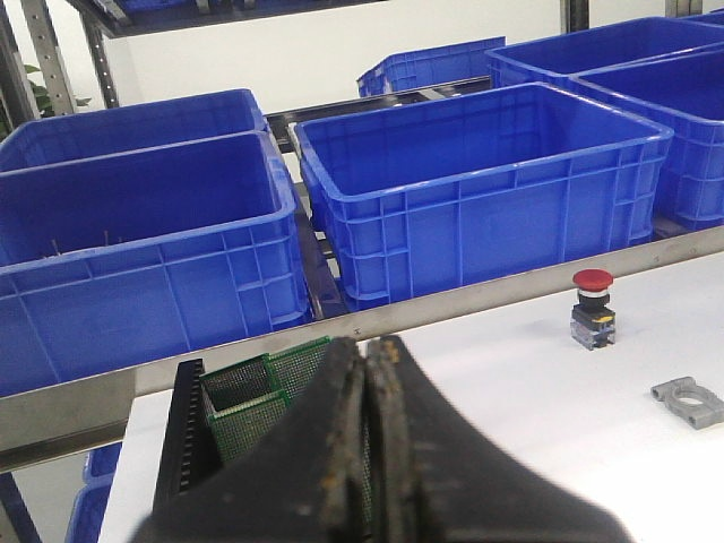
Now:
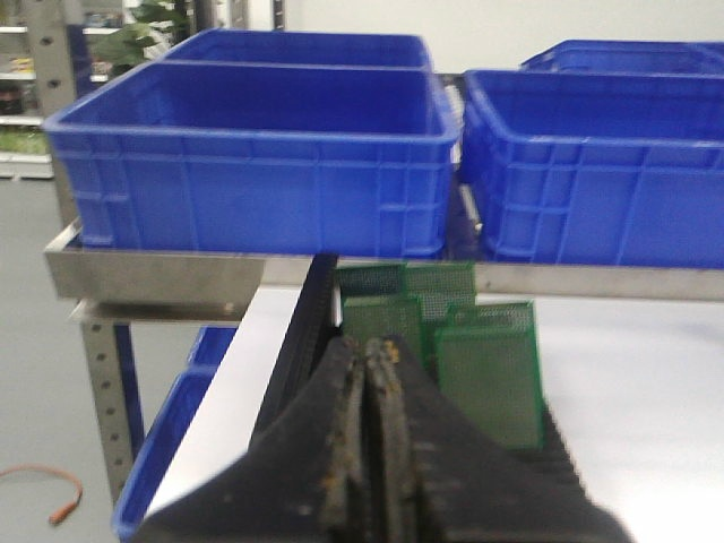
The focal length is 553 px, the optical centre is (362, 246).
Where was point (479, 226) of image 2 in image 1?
[337, 277]
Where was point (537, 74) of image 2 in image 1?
[360, 115]
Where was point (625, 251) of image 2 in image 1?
[464, 271]
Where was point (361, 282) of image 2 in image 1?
[228, 381]
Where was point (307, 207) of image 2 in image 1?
[164, 307]
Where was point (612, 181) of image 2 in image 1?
[438, 216]
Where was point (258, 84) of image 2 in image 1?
[89, 180]
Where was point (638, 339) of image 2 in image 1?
[491, 350]
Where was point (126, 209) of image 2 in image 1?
out of view
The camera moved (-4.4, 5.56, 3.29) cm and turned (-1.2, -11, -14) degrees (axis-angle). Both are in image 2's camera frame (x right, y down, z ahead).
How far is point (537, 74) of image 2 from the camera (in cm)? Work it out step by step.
Match in image 1: (360, 115)
Lens distortion: small
Without the rotation = (360, 115) rotated by (1.2, 11, 14) degrees = (501, 116)
Parallax in y = 116 - 74 = 42 px
Pixels from centre = 116 - 246 = -130 px
Depth = (focal length · move down - pixels from centre · move ahead) / parallax = (553 · 5.56 - (-130) · 3.29) / 42 = (3074.68 - (-427.7)) / 42 = 3502.38 / 42 = 83.4 cm
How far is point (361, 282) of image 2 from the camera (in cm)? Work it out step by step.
Match in image 1: (228, 381)
Lens distortion: small
Without the rotation = (228, 381) rotated by (1.2, 11, 14) degrees = (310, 342)
Parallax in y = 342 - 282 = 60 px
Pixels from centre = 342 - 246 = 96 px
Depth = (focal length · move down - pixels from centre · move ahead) / parallax = (553 · 5.56 - 96 · 3.29) / 60 = (3074.68 - 315.84) / 60 = 2758.84 / 60 = 46.0 cm
